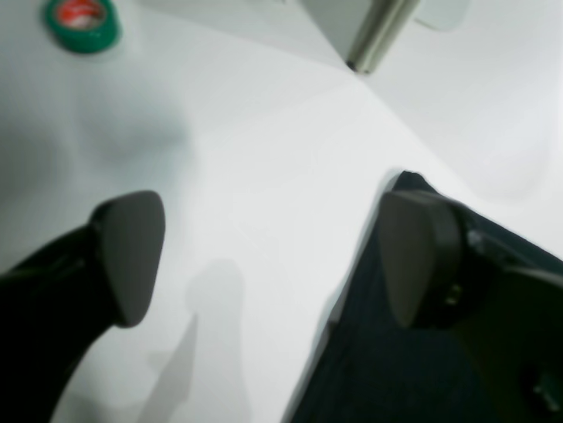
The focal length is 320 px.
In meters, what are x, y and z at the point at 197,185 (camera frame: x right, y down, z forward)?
(-0.063, -0.019, 0.238)

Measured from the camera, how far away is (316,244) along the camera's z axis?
23.2 cm

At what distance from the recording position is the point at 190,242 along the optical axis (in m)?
0.221

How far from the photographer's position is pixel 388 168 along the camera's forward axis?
26.5 centimetres

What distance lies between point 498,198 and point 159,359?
0.285m

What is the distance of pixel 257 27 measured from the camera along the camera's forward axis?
30.8 cm

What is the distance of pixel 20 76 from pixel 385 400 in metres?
0.367

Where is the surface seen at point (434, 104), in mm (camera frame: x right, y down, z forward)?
(141, -99, 297)

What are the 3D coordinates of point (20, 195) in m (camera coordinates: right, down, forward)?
(-0.184, -0.011, 0.220)

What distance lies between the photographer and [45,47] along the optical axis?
0.271 metres

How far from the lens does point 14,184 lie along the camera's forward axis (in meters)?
0.222

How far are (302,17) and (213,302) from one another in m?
0.286

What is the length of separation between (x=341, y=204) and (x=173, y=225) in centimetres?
12.5

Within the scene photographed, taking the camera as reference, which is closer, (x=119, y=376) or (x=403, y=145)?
(x=119, y=376)

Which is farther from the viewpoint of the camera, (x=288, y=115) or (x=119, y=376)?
(x=288, y=115)

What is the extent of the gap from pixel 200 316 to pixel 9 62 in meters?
0.267

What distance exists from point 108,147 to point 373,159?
0.690ft

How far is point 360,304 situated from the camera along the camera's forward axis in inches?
8.64

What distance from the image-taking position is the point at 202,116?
0.263 m

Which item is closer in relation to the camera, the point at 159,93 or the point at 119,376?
the point at 119,376

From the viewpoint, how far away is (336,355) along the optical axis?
0.674ft
